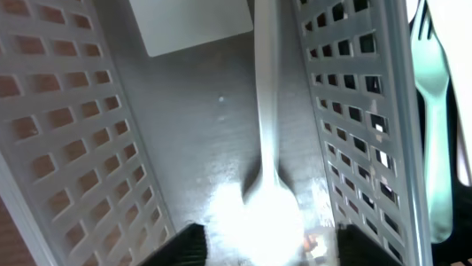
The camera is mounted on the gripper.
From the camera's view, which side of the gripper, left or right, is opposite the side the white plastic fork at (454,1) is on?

left

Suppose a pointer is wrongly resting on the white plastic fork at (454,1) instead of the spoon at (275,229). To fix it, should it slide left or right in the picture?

left

